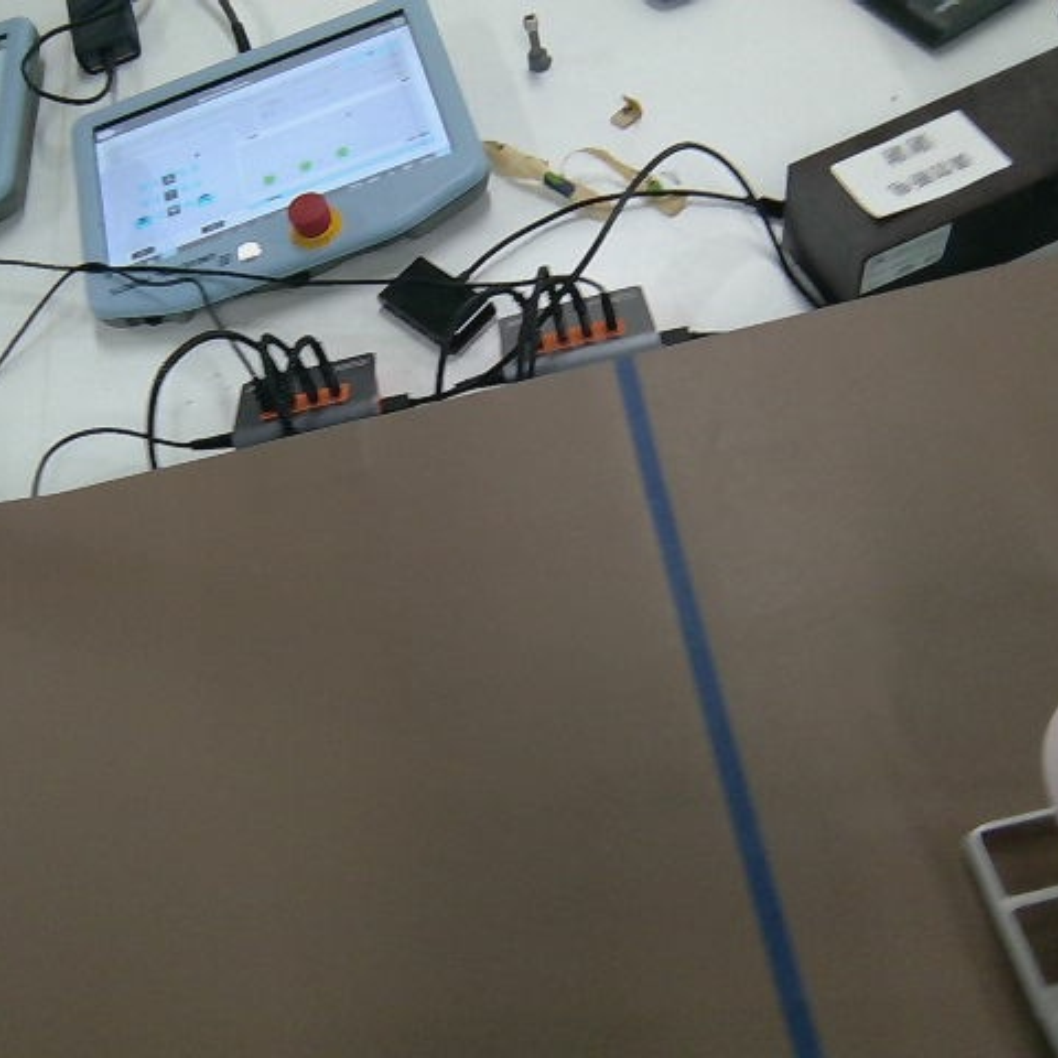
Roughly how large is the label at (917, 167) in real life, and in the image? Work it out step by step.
Actual size ≈ 8.0 cm
Edge pixels: (854, 196), (987, 136)
Size in the image = √((987 - 854)² + (196 - 136)²) = 146 px
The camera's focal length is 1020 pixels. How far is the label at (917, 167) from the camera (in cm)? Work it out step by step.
Distance = focal length × actual size / size in the image = 1020 × 8.0 / 146 = 55.9 cm
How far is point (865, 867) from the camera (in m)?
0.387
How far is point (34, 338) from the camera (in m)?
0.756
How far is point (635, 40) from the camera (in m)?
0.749
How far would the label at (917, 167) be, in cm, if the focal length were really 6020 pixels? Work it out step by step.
Distance = focal length × actual size / size in the image = 6020 × 8.0 / 146 = 329.9 cm
